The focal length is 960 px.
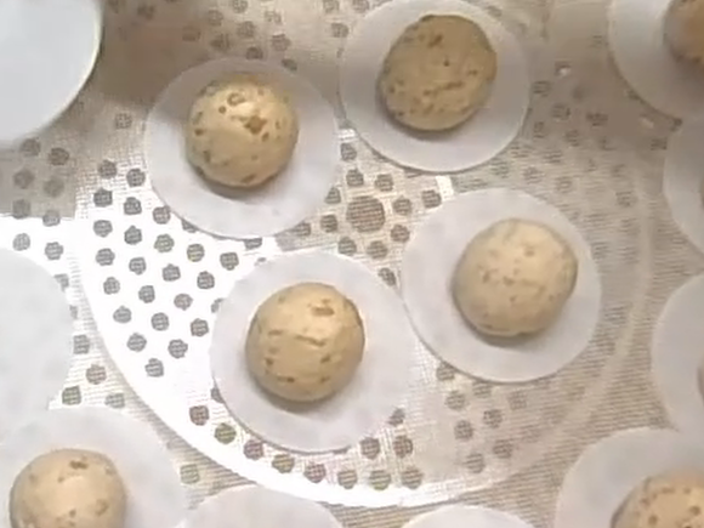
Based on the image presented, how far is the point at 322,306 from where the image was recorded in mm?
422

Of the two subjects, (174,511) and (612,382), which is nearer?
(174,511)

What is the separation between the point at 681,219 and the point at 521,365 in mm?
117

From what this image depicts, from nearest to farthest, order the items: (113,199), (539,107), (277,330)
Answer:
(277,330)
(113,199)
(539,107)

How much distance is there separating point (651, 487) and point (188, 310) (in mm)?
225

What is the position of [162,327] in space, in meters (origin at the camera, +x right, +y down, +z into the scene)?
(-0.092, 0.030, 0.454)

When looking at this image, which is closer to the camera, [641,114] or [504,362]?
[504,362]

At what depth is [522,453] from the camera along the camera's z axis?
47.1 cm

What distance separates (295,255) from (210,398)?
0.272ft

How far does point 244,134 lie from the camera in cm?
44.4

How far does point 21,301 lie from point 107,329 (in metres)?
0.044

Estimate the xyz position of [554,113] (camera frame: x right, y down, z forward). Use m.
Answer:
(0.100, -0.076, 0.518)

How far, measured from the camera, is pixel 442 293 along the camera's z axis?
19.05 inches

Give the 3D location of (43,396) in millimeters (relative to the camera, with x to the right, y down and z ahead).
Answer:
(-147, 63, 437)

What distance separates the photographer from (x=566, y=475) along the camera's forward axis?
470mm

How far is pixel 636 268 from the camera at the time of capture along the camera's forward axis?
508 millimetres

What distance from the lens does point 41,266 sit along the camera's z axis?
449mm

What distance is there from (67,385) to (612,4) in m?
0.347

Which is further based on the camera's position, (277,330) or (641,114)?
(641,114)

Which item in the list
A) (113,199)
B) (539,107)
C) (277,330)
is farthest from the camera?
(539,107)

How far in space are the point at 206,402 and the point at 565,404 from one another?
0.172 meters

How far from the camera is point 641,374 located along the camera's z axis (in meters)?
0.494

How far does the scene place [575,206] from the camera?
0.511m
